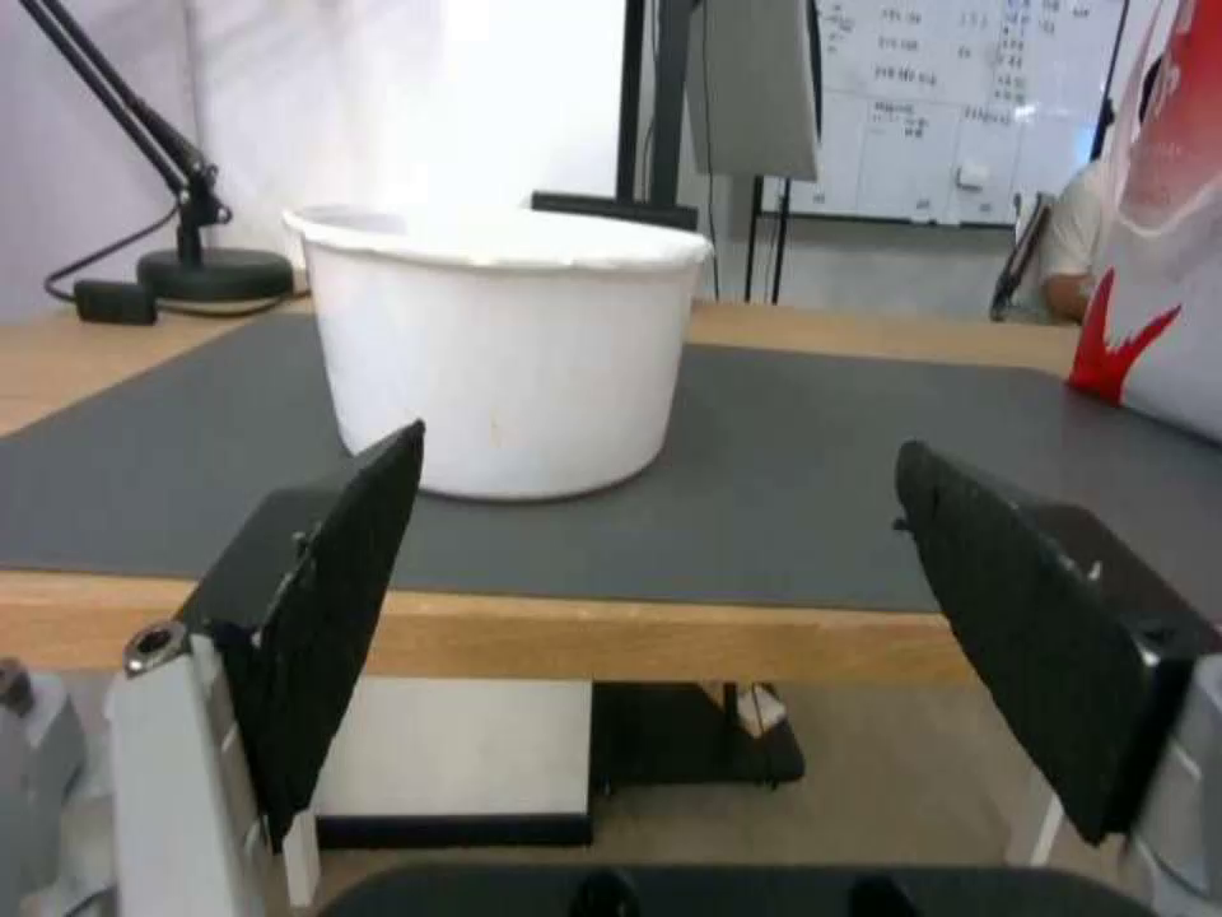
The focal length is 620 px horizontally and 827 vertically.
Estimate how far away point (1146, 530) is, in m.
0.34
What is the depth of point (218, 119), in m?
0.78
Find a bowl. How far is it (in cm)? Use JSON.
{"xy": [499, 350], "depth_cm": 28.0}
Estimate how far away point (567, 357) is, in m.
0.29
